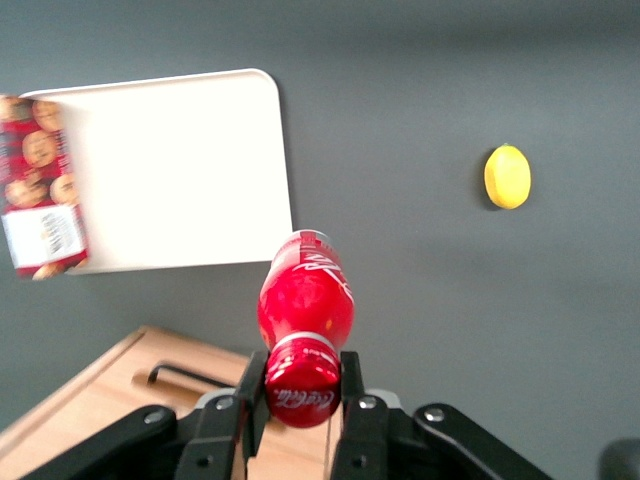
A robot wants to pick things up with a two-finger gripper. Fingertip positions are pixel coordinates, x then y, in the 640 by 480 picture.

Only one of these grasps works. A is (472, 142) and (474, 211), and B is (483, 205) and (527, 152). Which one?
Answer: B

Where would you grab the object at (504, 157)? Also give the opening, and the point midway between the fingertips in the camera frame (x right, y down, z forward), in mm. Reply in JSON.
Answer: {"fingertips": [[501, 211], [507, 142]], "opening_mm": 89, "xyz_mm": [234, -82, 498]}

